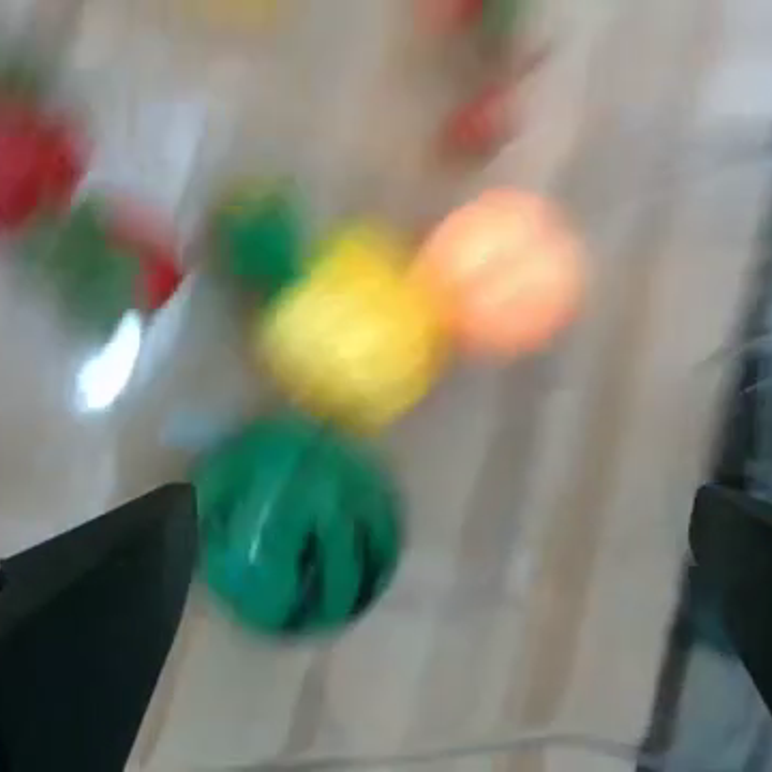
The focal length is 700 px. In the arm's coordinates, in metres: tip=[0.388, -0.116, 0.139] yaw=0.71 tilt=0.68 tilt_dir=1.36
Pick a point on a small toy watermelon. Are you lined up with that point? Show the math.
Small toy watermelon: pixel (301, 526)
Going straight down, the gripper lands at: (244, 477)
Error right in the picture ≈ 0.014 m
Error up in the picture ≈ -0.013 m
Picture right, in the arm's axes = (cos(yaw), sin(yaw)) = (cos(0.71), sin(0.71)) = (0.758, 0.652)
Picture up, in the arm's axes = (-sin(yaw), cos(yaw)) = (-0.652, 0.758)
Move = error right * picture right + error up * picture up = 0.014 * (0.758, 0.652) + (-0.013) * (-0.652, 0.758) = (0.019, -0.001) m
Goal = tip + move = (0.388, -0.116) + (0.019, -0.001) = (0.407, -0.117) m
Length of the move = sqrt(0.019^2 + (-0.001)^2) = 0.019 m
Lined up (within 0.02 m)? 0.019 < 0.02, so yes
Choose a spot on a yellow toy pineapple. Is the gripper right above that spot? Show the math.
Yellow toy pineapple: pixel (352, 346)
Going straight down, the gripper lands at: (244, 477)
Error right in the picture ≈ 0.030 m
Error up in the picture ≈ 0.036 m
Picture right, in the arm's axes = (cos(yaw), sin(yaw)) = (cos(0.71), sin(0.71)) = (0.758, 0.652)
Picture up, in the arm's axes = (-sin(yaw), cos(yaw)) = (-0.652, 0.758)
Move = error right * picture right + error up * picture up = 0.030 * (0.758, 0.652) + 0.036 * (-0.652, 0.758) = (-0.001, 0.047) m
Goal = tip + move = (0.388, -0.116) + (-0.001, 0.047) = (0.387, -0.069) m
Length of the move = sqrt((-0.001)^2 + 0.047^2) = 0.047 m
Lined up (within 0.02 m)? 0.047 >= 0.02, so no
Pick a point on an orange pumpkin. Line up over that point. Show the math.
Orange pumpkin: pixel (500, 258)
Going straight down, the gripper lands at: (244, 477)
Error right in the picture ≈ 0.077 m
Error up in the picture ≈ 0.065 m
Picture right, in the arm's axes = (cos(yaw), sin(yaw)) = (cos(0.71), sin(0.71)) = (0.758, 0.652)
Picture up, in the arm's axes = (-sin(yaw), cos(yaw)) = (-0.652, 0.758)
Move = error right * picture right + error up * picture up = 0.077 * (0.758, 0.652) + 0.065 * (-0.652, 0.758) = (0.016, 0.099) m
Goal = tip + move = (0.388, -0.116) + (0.016, 0.099) = (0.404, -0.017) m
Length of the move = sqrt(0.016^2 + 0.099^2) = 0.100 m
Already lined up (within 0.02 m)? 0.100 >= 0.02, so no
